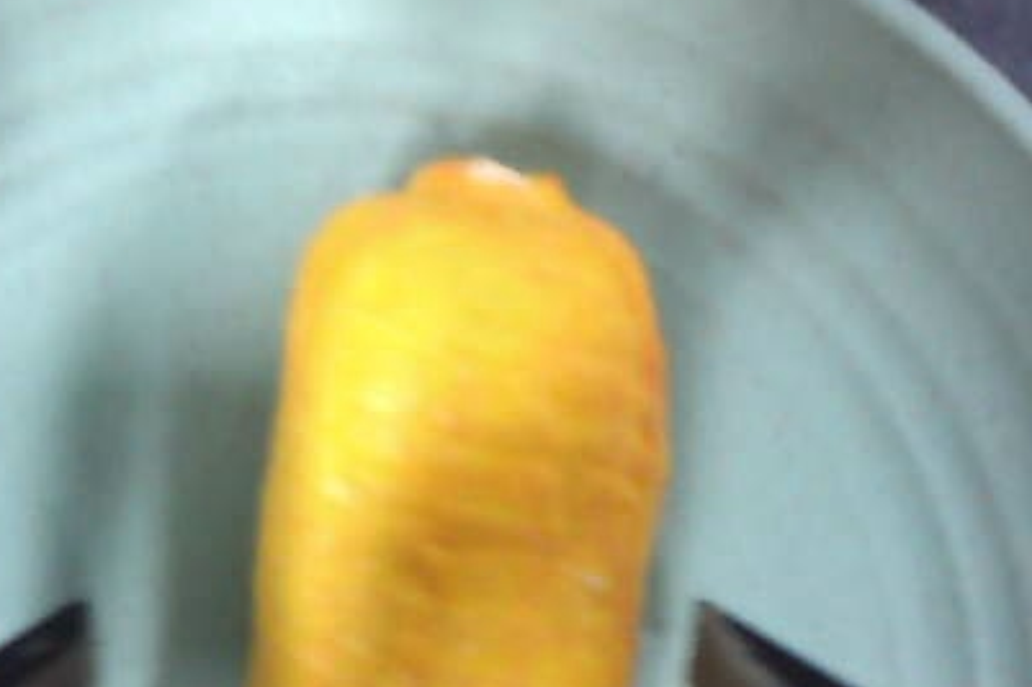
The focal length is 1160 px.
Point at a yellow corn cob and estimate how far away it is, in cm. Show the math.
Pixel: (469, 469)
Edge pixels: (257, 581), (635, 634)
Span in the image = sqrt((635 - 257)^2 + (634 - 581)^2) = 382 px
True span ≈ 3.6 cm
Depth = focal length * true span / span in the image = 1160 * 3.6 / 382 = 10.9 cm
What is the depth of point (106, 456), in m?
0.139
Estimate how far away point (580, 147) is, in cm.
13.4
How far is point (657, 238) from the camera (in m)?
0.136
